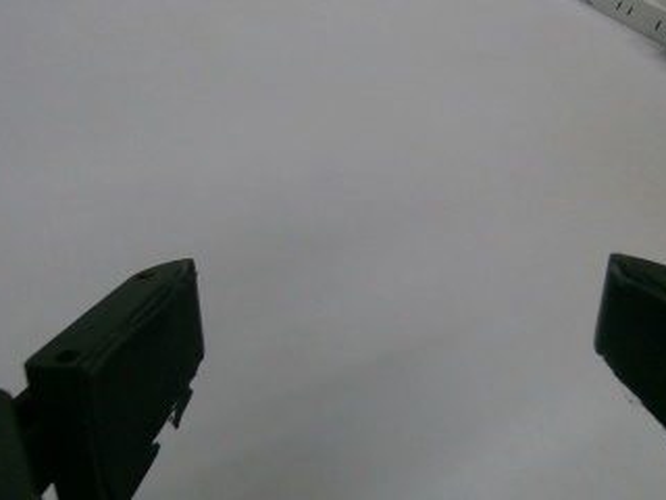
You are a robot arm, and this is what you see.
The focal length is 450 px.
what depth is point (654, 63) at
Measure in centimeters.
36.5
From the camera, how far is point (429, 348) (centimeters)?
17.0
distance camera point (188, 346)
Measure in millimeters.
88
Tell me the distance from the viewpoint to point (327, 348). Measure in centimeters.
16.7
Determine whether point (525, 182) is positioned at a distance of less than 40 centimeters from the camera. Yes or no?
yes
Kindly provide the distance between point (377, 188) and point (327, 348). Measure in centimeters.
9.4
